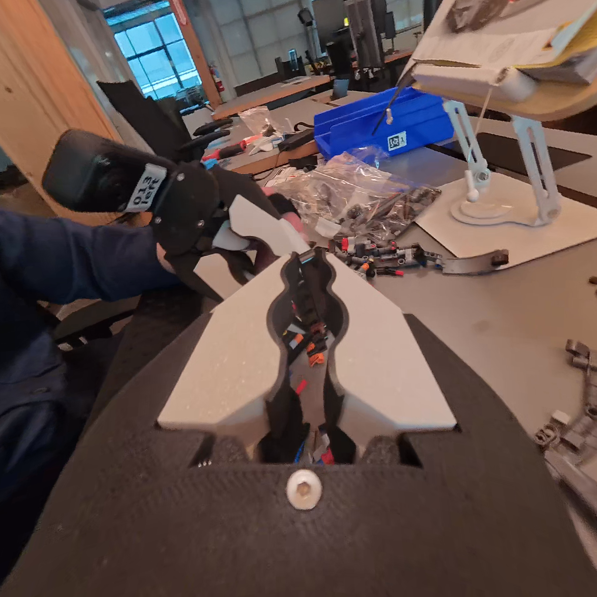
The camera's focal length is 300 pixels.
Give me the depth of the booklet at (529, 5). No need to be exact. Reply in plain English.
Depth: 22 cm.

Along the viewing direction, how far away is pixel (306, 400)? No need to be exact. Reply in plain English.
Looks like 26 cm.

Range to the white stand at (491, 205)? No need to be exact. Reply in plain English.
Roughly 38 cm from the viewpoint.

